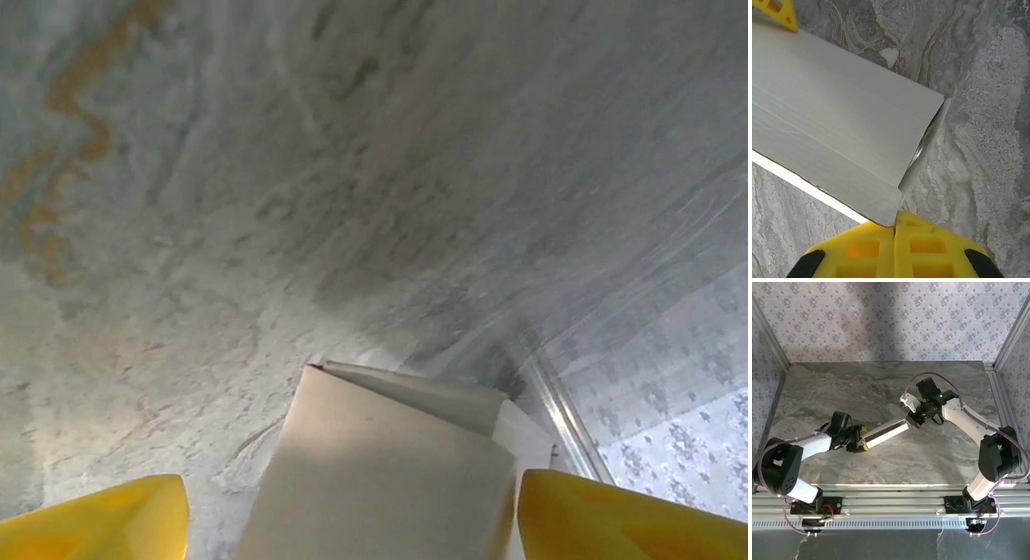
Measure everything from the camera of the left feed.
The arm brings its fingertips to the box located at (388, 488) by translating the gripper 1 centimetre right, 1 centimetre up and 1 centimetre back.
